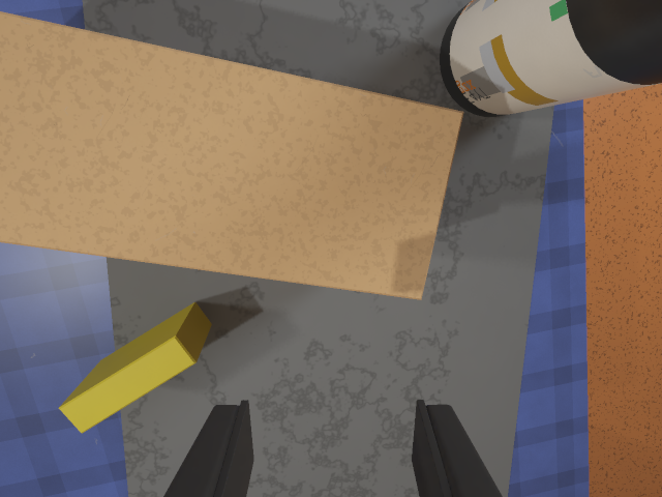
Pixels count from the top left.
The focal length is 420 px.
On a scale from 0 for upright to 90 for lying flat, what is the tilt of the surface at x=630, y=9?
30 degrees
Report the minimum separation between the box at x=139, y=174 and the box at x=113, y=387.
4.7 cm
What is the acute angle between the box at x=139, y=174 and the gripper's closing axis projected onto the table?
10 degrees
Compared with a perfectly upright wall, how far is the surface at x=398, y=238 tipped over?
90 degrees
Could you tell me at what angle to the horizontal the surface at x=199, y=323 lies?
90 degrees
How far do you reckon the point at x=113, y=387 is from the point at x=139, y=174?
11.9 cm
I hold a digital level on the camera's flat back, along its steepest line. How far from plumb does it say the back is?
76 degrees
